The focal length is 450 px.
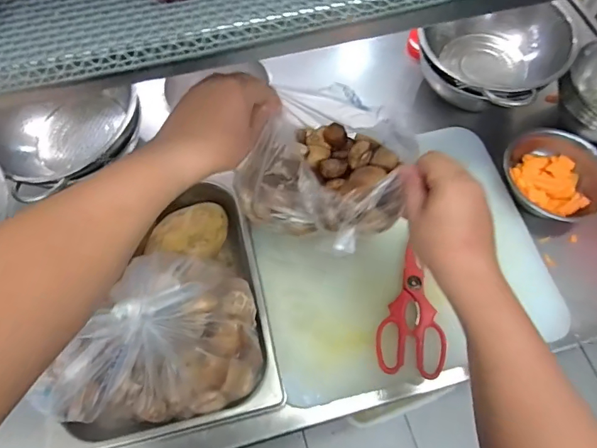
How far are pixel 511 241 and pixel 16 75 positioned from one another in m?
0.650

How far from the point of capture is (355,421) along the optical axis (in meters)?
1.029

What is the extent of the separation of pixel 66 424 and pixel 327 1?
0.519m

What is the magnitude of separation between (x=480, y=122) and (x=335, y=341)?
0.477m

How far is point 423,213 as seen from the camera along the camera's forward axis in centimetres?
42.0

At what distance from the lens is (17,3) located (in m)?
0.285

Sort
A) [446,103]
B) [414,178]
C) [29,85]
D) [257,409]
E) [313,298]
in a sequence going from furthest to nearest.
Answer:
1. [446,103]
2. [313,298]
3. [257,409]
4. [414,178]
5. [29,85]

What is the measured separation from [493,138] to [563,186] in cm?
14.8

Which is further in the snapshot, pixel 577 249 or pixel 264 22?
pixel 577 249

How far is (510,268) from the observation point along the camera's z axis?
675 millimetres

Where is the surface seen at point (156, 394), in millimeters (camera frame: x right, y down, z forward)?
(-158, 191, 506)

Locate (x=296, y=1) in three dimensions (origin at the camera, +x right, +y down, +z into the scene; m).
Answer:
(-0.001, -0.143, 0.286)

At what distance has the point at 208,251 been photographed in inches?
24.91

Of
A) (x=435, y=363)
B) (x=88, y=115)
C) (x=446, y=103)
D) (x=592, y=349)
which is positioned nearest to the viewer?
(x=435, y=363)

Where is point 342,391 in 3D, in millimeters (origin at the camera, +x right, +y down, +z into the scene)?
(58, 224, 606)

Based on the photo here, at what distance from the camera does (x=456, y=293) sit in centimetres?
39.4

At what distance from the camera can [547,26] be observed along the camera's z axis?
740 mm

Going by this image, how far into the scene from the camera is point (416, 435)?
4.847ft

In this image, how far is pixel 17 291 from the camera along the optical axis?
11.32 inches

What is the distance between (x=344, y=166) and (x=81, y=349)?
0.376m

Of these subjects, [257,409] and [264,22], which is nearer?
[264,22]

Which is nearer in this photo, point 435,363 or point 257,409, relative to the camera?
point 257,409

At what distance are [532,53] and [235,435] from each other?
0.764m
